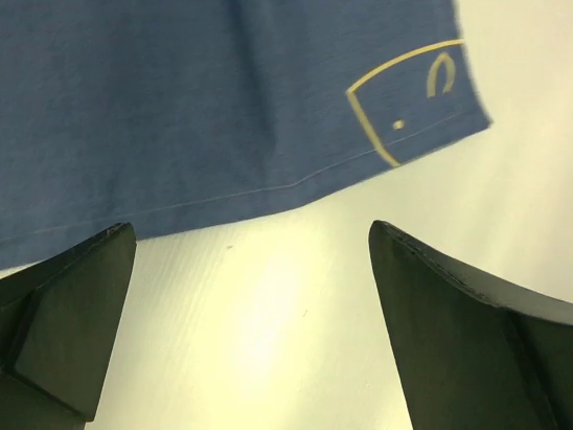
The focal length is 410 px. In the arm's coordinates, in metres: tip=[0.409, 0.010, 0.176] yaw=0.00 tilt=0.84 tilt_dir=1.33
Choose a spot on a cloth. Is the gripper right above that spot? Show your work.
Cloth: pixel (169, 80)
Going straight down, the gripper lands at: (198, 193)
Offset right in the picture ~ -0.020 m
Offset up in the picture ~ 0.080 m
Picture right, in the arm's axes = (cos(yaw), sin(yaw)) = (cos(0.00), sin(0.00)) = (1.000, 0.000)
Picture up, in the arm's axes = (-sin(yaw), cos(yaw)) = (0.000, 1.000)
Move = offset right * picture right + offset up * picture up = -0.020 * (1.000, 0.000) + 0.080 * (0.000, 1.000) = (-0.020, 0.080) m
Target = tip + move = (0.409, 0.010) + (-0.020, 0.080) = (0.389, 0.090) m
Distance to move = sqrt((-0.020)**2 + 0.080**2) = 0.082 m
Lined up (within 0.02 m)? 0.082 >= 0.02, so no
